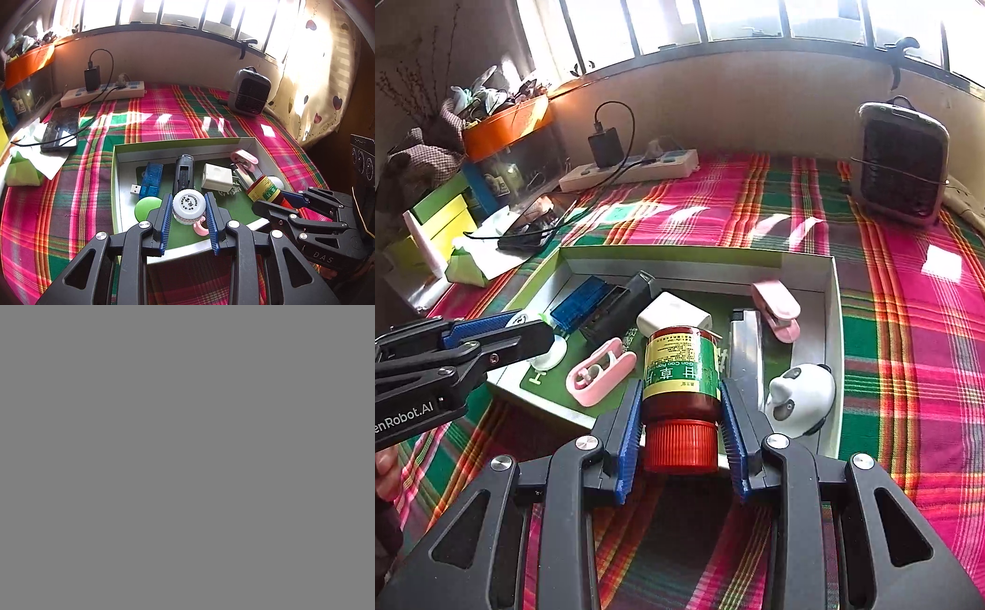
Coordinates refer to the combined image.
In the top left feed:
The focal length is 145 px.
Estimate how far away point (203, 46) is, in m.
0.385
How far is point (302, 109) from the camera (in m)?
0.441
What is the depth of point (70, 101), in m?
0.276
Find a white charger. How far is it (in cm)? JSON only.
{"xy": [217, 179], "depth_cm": 18.7}
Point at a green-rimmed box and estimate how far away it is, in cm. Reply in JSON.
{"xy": [178, 143], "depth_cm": 20.8}
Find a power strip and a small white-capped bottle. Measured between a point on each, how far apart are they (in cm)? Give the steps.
Power strip: pixel (103, 92), depth: about 30.8 cm
Small white-capped bottle: pixel (189, 204), depth: about 10.9 cm
Gap across the image: about 30.9 cm
Depth gap = 30.8 - 10.9 = 19.9 cm
Total distance = sqrt(gap across the image^2 + depth gap^2) = sqrt(30.9^2 + 19.9^2) = 36.8 cm
